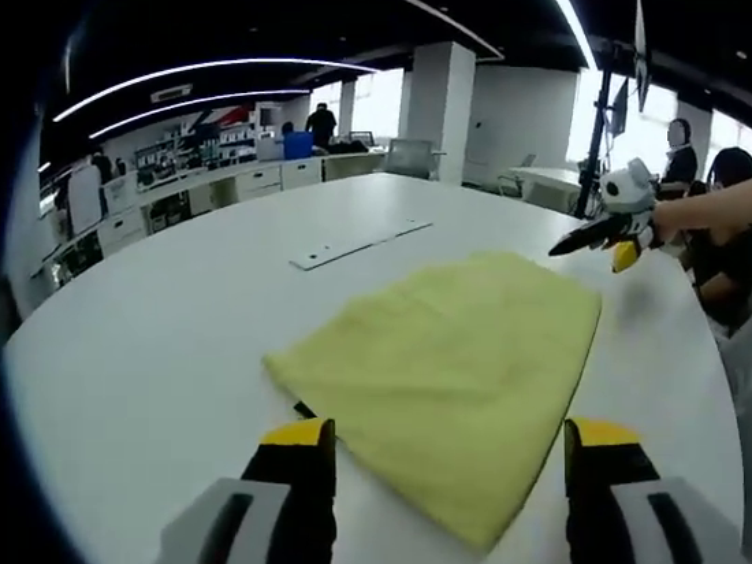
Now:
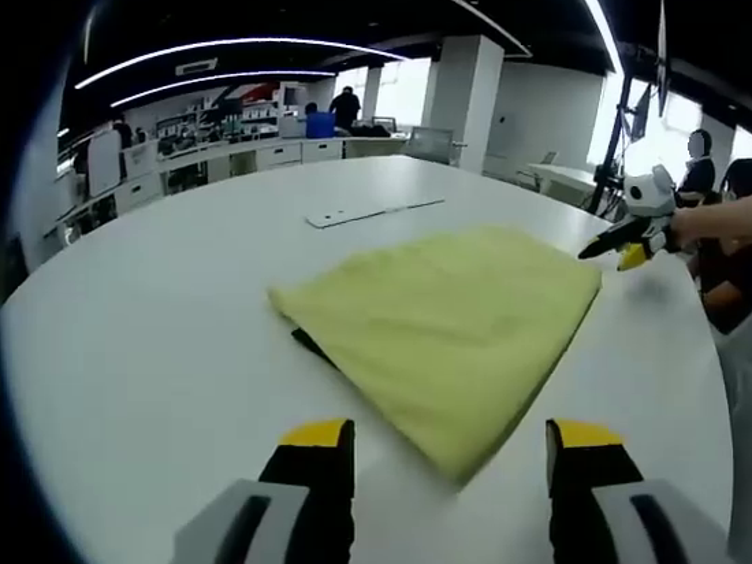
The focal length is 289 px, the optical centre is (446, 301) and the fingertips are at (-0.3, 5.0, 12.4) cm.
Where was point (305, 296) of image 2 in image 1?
[301, 363]
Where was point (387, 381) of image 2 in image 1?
[402, 461]
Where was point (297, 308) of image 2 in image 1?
[295, 379]
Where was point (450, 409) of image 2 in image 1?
[468, 481]
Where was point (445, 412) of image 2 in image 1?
[463, 485]
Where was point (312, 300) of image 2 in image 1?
[309, 368]
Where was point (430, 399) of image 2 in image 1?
[446, 472]
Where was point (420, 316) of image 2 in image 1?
[424, 374]
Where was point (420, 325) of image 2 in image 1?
[425, 384]
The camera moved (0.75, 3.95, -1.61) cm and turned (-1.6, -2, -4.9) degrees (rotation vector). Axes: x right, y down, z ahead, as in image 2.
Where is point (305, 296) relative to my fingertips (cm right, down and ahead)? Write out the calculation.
Match in image 1: (301, 363)
Lens distortion: too large to triangulate
Depth by eye ≈ 24.2 cm
Right of the camera ≈ -12.9 cm
Down from the camera ≈ -0.5 cm
Offset = (right, down, depth) - fingertips = (-12.9, -0.5, 24.2) - (-0.3, 5.0, 12.4) = (-12.6, -5.5, 11.8) cm
Is that point where the fingertips would close? no
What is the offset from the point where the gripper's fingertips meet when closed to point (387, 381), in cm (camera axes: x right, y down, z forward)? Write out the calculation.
Match in image 1: (402, 461)
Lens distortion: too large to triangulate
Depth by eye ≈ 18.4 cm
Right of the camera ≈ -3.9 cm
Down from the camera ≈ 5.3 cm
Offset = (right, down, depth) - fingertips = (-3.9, 5.3, 18.4) - (-0.3, 5.0, 12.4) = (-3.6, 0.3, 6.0) cm
Is that point where the fingertips would close? no
